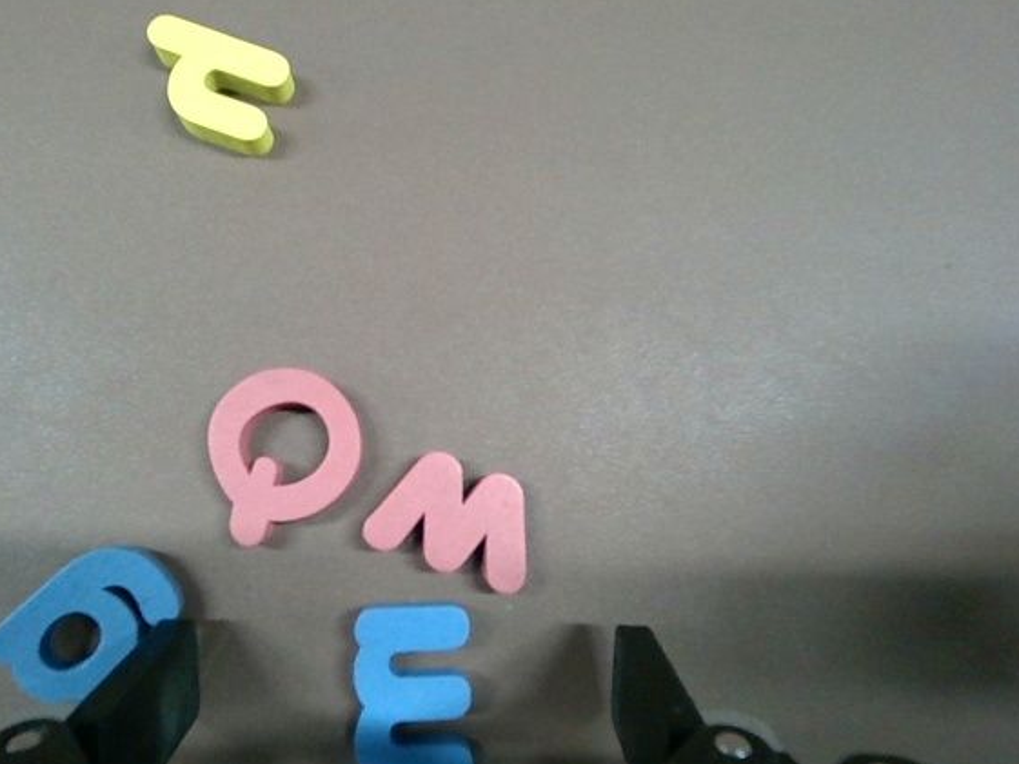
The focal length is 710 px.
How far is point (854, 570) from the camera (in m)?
0.161
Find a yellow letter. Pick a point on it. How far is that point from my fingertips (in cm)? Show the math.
Where the fingertips would meet: at (408, 658), depth ≈ 16.4 cm
Yellow letter: at (211, 62), depth ≈ 16.0 cm
Forward = object depth − fingertip depth = 16.0 − 16.4 = -0.4 cm
Right of the fingertips ≈ -4.5 cm
Down from the fingertips ≈ -13.8 cm
Distance = √(forward² + right² + down²) = √((-0.4)² + (-4.5)² + (-13.8)²) = 14.5 cm
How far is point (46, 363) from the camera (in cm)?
15.5
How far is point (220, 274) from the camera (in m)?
0.161
